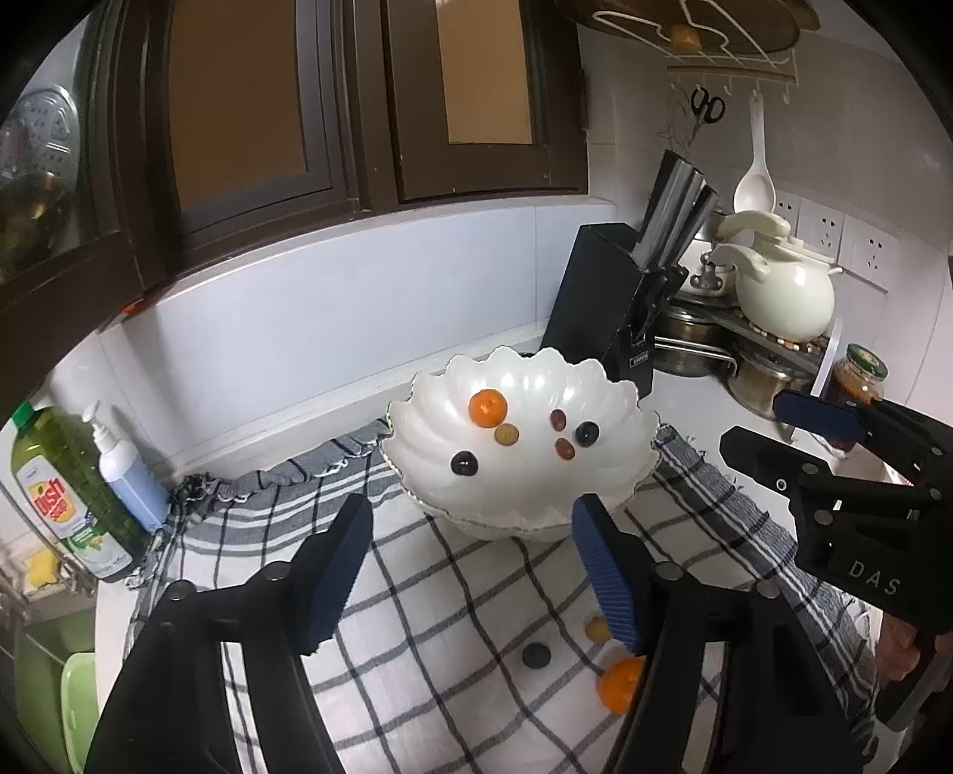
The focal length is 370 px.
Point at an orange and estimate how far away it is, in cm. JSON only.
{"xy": [488, 406], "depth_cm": 42.9}
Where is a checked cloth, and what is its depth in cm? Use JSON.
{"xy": [422, 681], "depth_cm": 21.9}
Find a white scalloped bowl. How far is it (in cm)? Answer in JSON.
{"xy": [521, 493], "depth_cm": 36.4}
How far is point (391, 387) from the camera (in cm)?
47.4
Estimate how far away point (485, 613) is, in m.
0.266
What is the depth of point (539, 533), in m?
0.260
